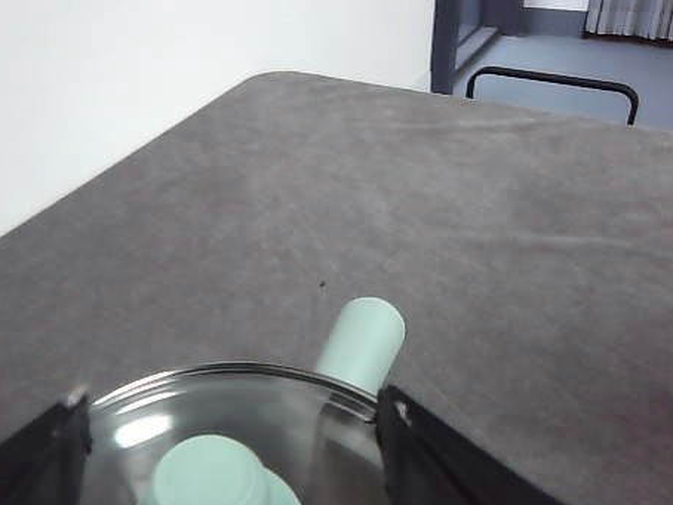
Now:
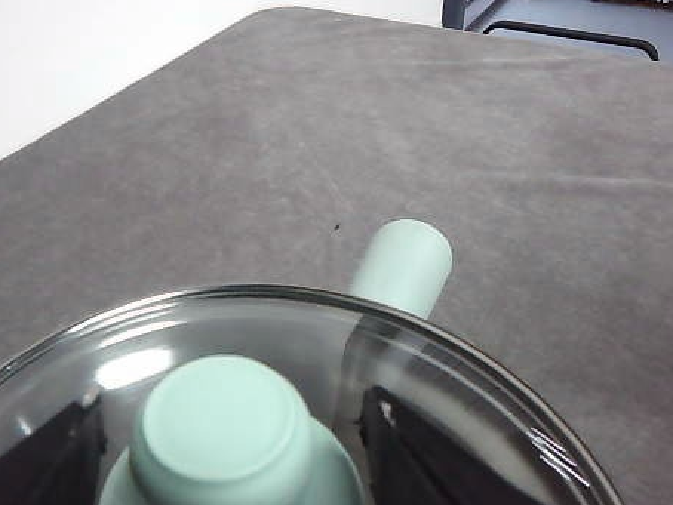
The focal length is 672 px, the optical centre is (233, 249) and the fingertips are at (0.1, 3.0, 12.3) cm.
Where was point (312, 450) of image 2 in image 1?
[273, 502]
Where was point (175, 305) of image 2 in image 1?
[180, 380]
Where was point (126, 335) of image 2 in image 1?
[138, 404]
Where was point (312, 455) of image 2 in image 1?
out of view
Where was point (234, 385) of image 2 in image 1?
[214, 458]
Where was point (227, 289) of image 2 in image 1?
[221, 366]
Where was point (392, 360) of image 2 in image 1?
[345, 423]
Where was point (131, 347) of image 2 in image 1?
[141, 413]
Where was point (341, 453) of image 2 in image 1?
[296, 502]
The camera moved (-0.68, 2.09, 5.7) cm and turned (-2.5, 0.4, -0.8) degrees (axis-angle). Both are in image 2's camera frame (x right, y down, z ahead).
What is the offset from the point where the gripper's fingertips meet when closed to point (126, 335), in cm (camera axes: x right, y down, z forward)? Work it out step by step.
Same point in image 1: (138, 404)
Lens distortion: small
Corrected for the turn = (138, 404) rotated by (2.5, -0.4, 0.8) degrees = (132, 372)
Parallax in y = 372 − 335 = 37 px
Pixels from centre = 372 − 249 = 123 px
Depth = (focal length × move down − pixels from centre × move ahead) / parallax = (672 × 2.09 − 123 × 5.7) / 37 = (1404.48 − 701.1) / 37 = 703.38 / 37 = 19.0 cm
Right of the camera = (x − centre x) × depth / focal length = (126 − 233) × 19.0 / 672 = -3.0 cm
Down from the camera = (y − centre y) × depth / focal length = (335 − 249) × 19.0 / 672 = 2.4 cm
From the fingertips = (right, down, depth) − fingertips = (-3.0, 2.4, 19.0) − (0.1, 3.0, 12.3) = (-3.1, -0.6, 6.7) cm
Would the fingertips close on that exact spot? no
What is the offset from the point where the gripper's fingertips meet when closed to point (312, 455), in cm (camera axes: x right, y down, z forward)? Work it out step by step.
Same point in image 1: out of view, so can't triangulate
Depth ≈ 11.9 cm
Right of the camera = (x − centre x) × depth / focal length = (312 − 233) × 11.9 / 672 = 1.4 cm
Down from the camera = (y − centre y) × depth / focal length = (455 − 249) × 11.9 / 672 = 3.6 cm
From the fingertips = (right, down, depth) − fingertips = (1.4, 3.6, 11.9) − (0.1, 3.0, 12.3) = (1.3, 0.6, -0.4) cm
Would the fingertips close on that exact spot? yes
